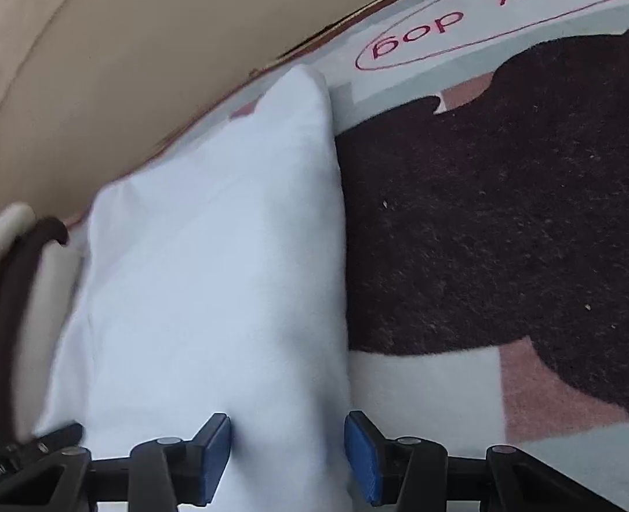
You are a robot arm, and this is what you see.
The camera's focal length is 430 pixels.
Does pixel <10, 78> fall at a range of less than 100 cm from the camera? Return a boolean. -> True
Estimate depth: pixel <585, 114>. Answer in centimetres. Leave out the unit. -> 17.2
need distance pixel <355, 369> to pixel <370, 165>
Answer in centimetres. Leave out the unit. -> 12.1
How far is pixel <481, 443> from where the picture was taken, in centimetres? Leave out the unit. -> 13.3
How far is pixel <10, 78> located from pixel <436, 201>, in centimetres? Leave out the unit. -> 53.4
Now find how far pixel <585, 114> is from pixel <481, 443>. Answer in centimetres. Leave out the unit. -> 16.1
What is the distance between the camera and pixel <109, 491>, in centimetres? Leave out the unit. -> 7.5
